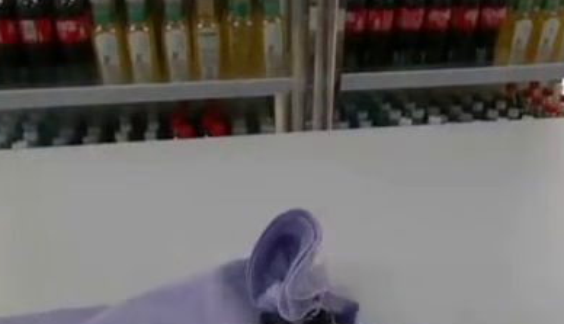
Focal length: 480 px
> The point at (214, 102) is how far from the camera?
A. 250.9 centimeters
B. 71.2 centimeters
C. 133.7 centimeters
C
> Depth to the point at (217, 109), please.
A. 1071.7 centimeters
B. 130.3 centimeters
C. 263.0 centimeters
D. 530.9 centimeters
B
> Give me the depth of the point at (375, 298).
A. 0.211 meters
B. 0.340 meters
B
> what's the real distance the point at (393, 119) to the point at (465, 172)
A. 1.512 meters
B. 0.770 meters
B
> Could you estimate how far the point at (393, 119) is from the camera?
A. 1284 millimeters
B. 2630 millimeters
A
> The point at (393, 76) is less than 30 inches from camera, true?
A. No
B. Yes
A
